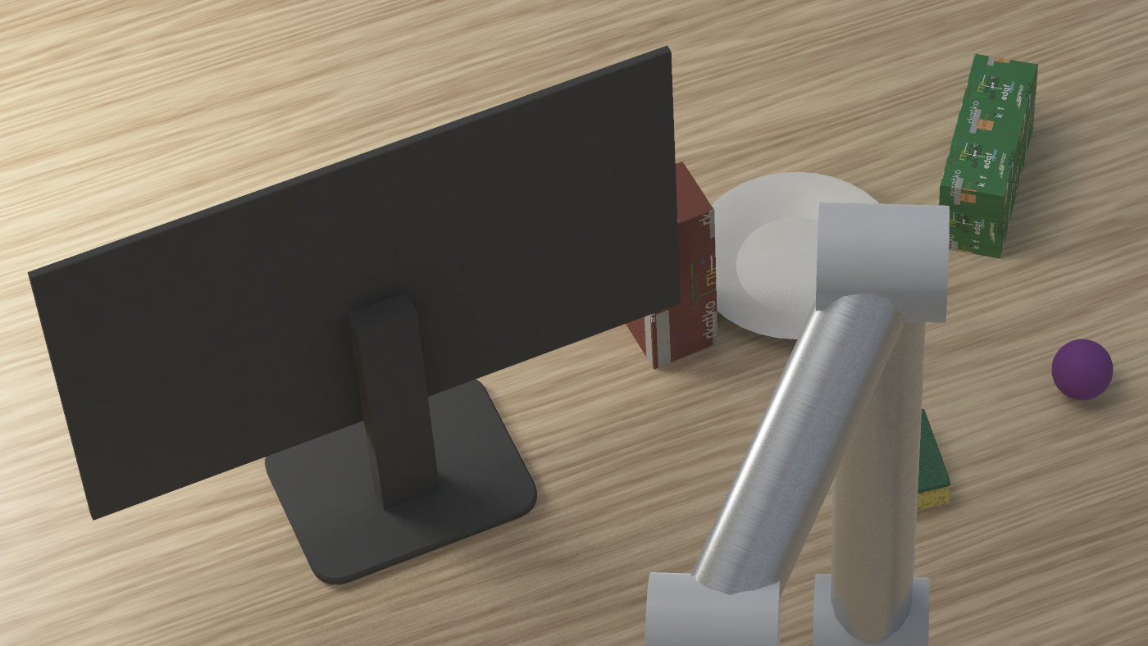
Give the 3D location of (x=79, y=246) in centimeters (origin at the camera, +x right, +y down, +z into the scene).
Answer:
(-48.0, -7.5, 373.1)

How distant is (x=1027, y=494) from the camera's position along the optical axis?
350.7 centimetres

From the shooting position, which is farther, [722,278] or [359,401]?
[722,278]

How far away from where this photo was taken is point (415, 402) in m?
3.41

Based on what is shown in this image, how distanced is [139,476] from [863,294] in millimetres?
837

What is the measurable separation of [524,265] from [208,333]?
0.29m

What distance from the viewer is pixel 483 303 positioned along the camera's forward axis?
133.32 inches

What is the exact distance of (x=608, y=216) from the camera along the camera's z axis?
336.5 centimetres

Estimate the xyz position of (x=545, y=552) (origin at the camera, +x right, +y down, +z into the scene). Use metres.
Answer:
(-0.026, 0.209, 3.493)

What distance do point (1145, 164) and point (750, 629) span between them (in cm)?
112.1

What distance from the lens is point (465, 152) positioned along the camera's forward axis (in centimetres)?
321.7

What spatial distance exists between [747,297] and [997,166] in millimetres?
267

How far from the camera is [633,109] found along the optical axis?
3266 mm

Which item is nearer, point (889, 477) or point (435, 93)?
point (889, 477)

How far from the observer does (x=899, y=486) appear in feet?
9.88

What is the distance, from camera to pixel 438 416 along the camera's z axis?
11.738ft

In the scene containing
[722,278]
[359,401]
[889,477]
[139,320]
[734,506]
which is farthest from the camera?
[722,278]
